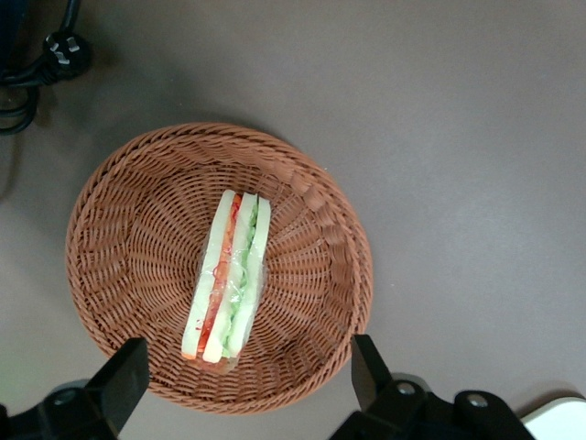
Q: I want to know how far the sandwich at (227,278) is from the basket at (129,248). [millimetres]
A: 148
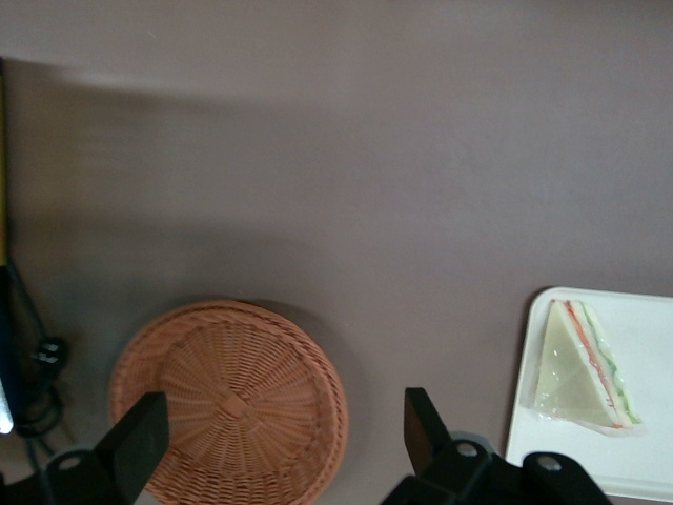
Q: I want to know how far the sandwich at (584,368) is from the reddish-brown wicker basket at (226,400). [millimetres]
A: 446
